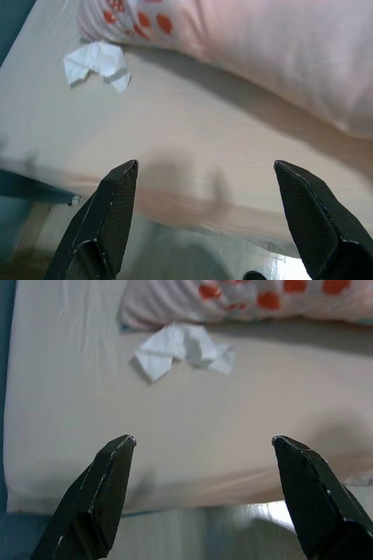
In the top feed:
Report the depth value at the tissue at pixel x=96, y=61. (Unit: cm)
38.6 cm
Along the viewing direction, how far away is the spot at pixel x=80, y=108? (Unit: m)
0.381 m
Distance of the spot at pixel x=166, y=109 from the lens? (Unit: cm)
32.1 cm
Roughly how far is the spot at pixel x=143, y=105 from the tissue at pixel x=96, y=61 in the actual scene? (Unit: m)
0.126 m
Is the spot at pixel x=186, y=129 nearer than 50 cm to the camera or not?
yep
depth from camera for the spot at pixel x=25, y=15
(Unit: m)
0.587 m
